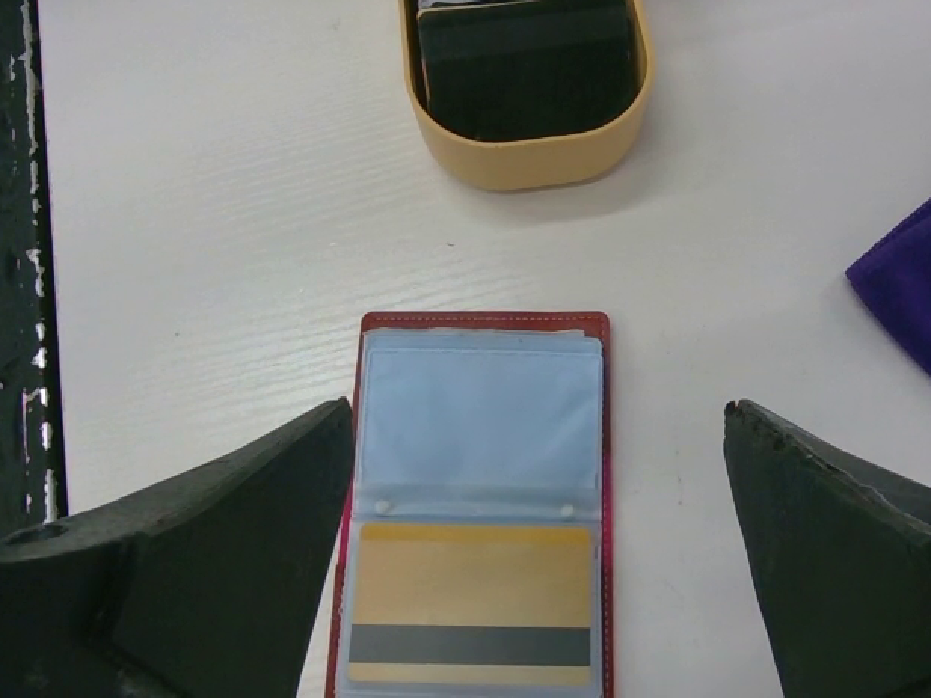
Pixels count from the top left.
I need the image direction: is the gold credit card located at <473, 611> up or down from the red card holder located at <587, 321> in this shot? down
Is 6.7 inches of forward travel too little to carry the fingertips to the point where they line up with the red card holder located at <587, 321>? No.
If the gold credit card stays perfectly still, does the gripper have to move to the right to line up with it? No.
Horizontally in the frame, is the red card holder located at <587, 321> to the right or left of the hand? right
